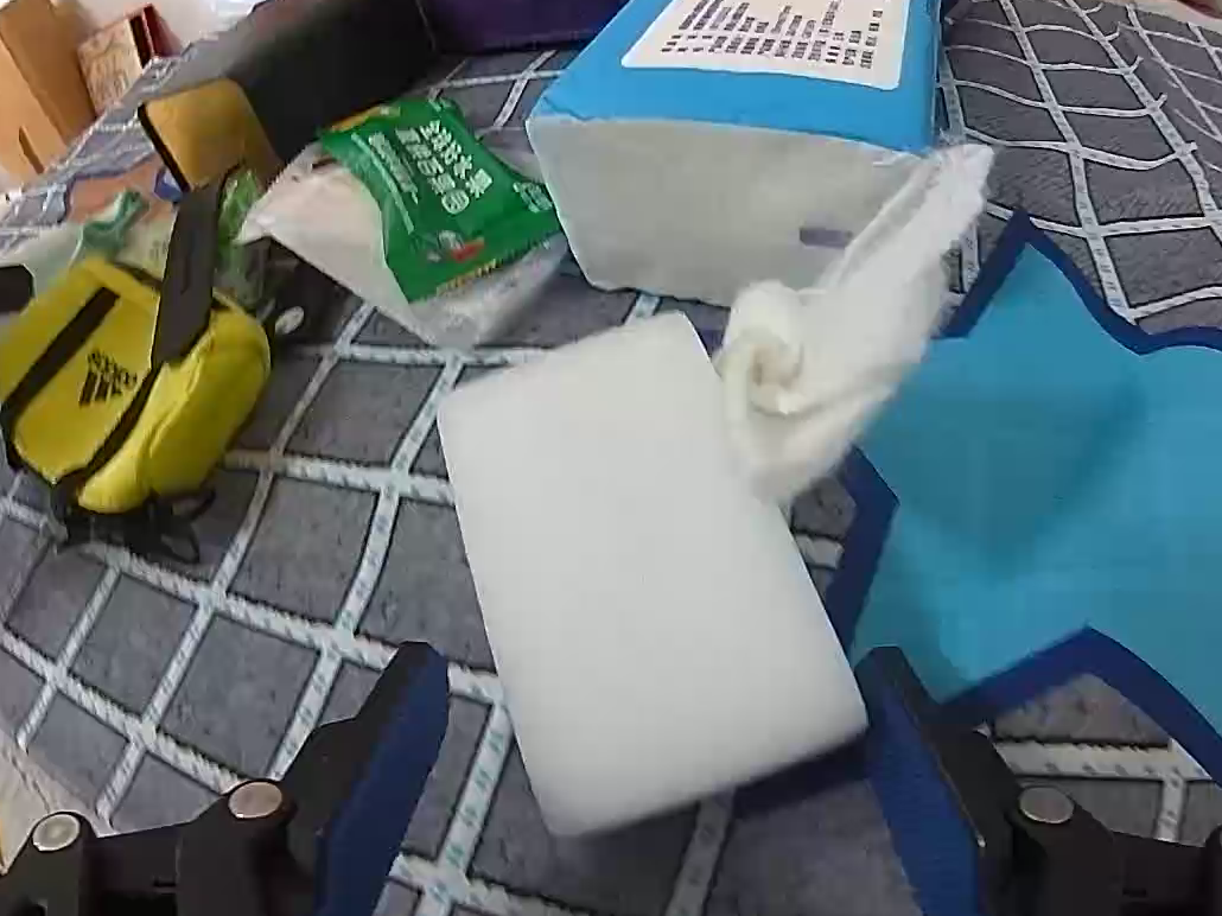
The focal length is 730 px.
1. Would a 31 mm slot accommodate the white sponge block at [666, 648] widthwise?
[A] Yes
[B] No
[B] No
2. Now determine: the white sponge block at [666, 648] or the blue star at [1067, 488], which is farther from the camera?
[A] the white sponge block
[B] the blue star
[B] the blue star
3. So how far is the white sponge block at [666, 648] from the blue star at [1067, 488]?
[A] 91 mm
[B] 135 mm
[A] 91 mm
